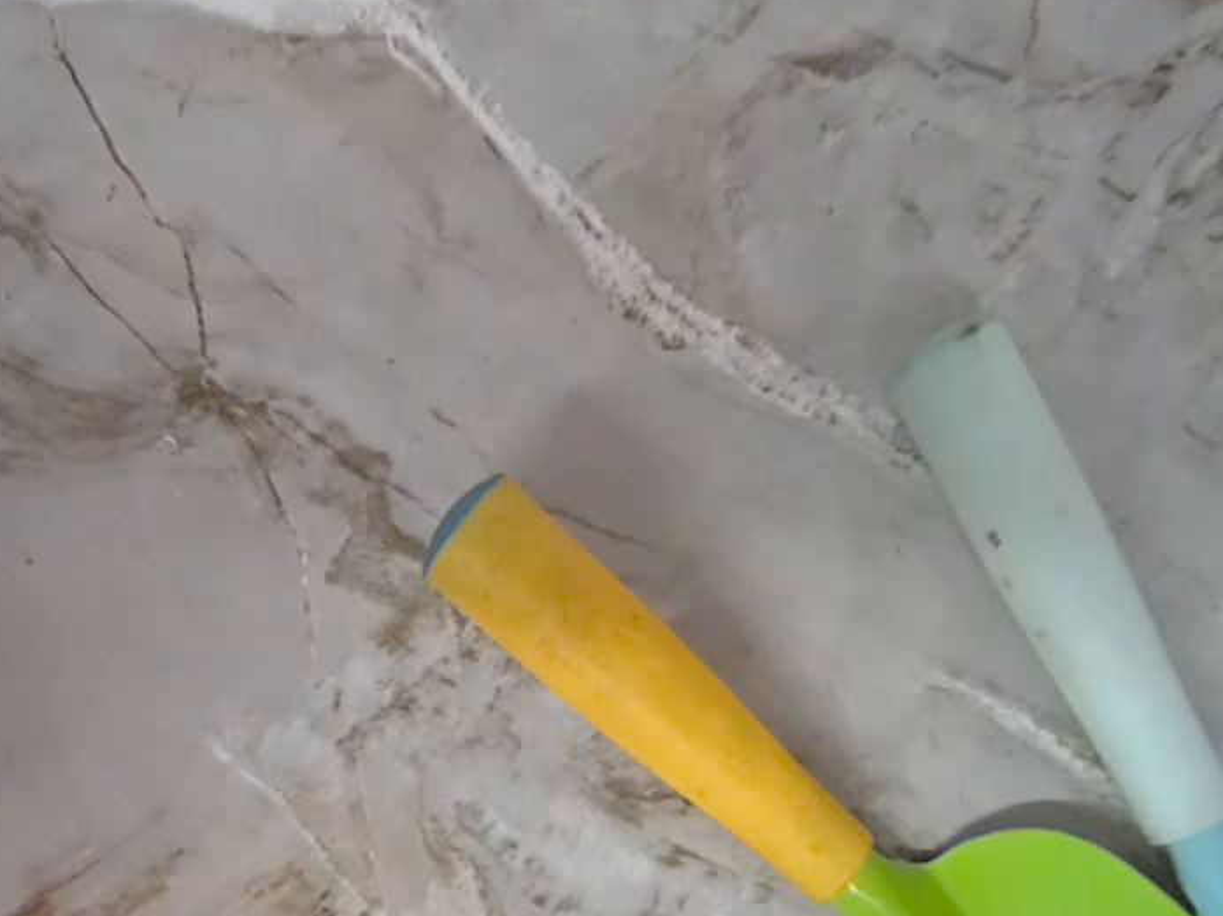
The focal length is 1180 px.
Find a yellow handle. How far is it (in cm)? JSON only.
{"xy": [518, 574], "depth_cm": 22.3}
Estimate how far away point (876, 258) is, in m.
0.260
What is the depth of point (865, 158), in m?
0.264
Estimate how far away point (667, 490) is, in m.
0.260
